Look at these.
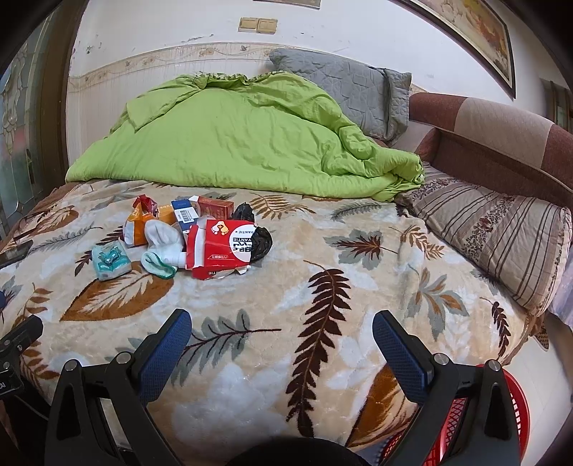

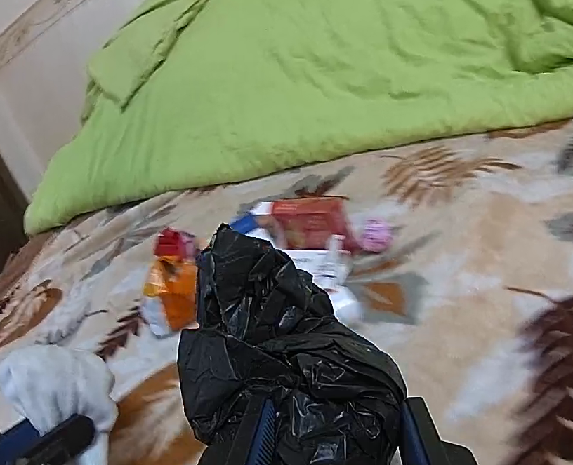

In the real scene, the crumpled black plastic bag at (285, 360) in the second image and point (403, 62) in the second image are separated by 0.593 meters, point to point.
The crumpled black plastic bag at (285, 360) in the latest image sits 0.125 meters from the camera.
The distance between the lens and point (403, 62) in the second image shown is 0.606 meters.
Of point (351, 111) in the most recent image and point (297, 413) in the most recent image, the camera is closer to point (297, 413) in the most recent image.
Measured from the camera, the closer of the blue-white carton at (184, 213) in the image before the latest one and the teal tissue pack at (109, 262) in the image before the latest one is the teal tissue pack.
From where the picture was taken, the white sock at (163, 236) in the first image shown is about 0.295 meters away.
